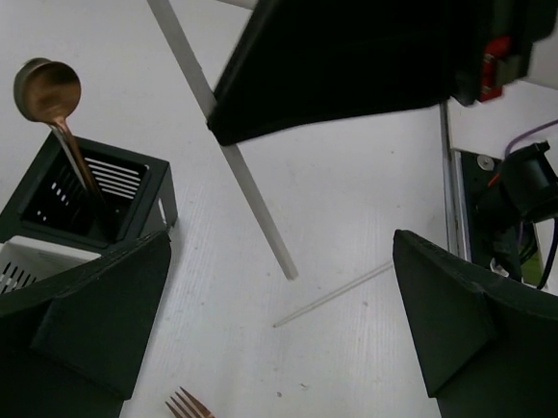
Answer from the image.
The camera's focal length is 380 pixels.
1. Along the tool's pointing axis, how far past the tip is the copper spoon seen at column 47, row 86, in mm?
169 mm
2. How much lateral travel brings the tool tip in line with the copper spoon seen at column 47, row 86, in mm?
left: 184 mm
